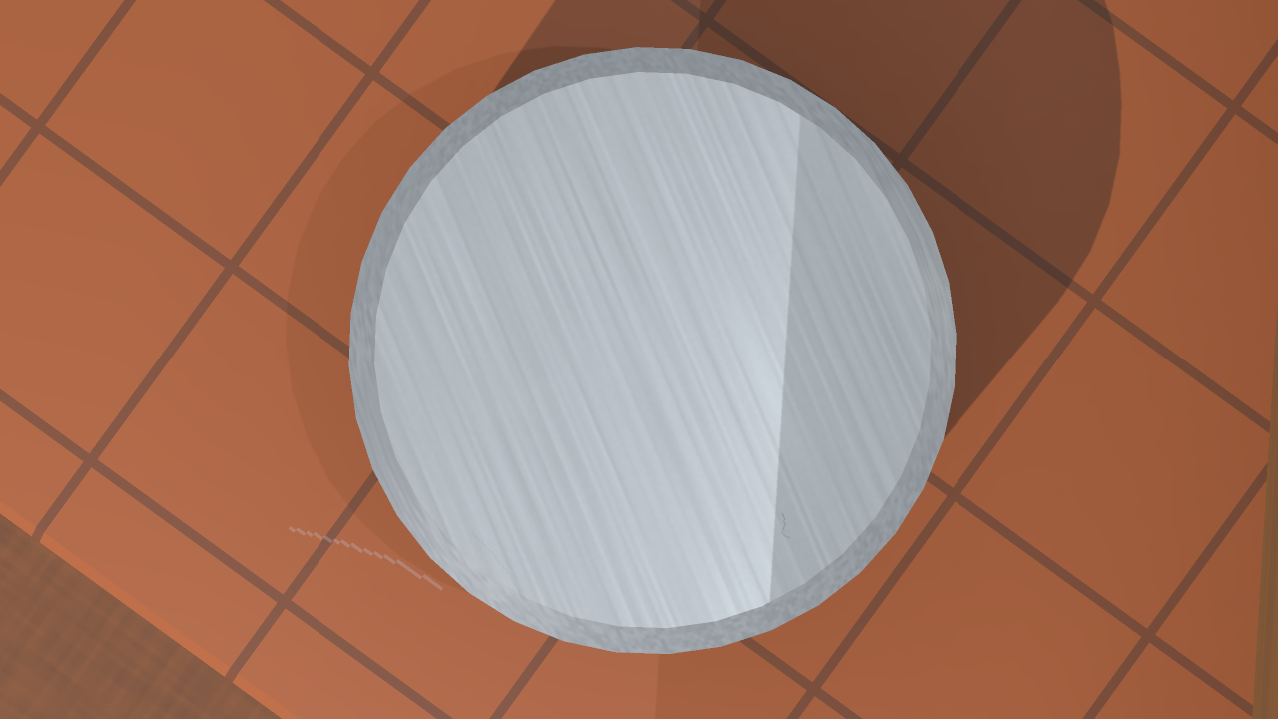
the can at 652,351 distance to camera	0.336 m
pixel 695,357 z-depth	0.335 m
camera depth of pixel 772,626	0.339 m
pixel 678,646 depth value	0.338 m
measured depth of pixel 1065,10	0.371 m
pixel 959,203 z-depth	0.371 m
